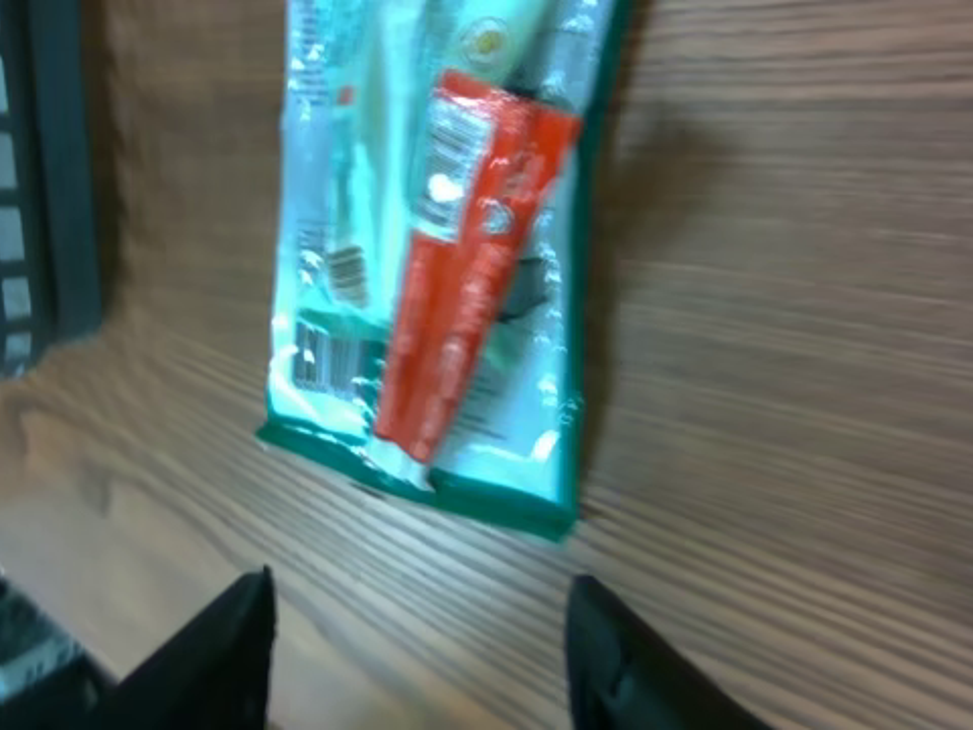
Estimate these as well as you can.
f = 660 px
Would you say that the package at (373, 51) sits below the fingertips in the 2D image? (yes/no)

No.

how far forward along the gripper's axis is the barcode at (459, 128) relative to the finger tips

Roughly 8.5 centimetres ahead of the tips.

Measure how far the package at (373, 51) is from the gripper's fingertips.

My estimate: 14.6 centimetres.

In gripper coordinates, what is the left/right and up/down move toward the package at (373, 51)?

Move 1.3 centimetres left and 7.4 centimetres up.

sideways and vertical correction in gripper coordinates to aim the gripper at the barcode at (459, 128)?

Move the gripper 0.8 centimetres right and 5.8 centimetres up.

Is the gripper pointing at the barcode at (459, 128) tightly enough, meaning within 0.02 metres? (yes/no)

No

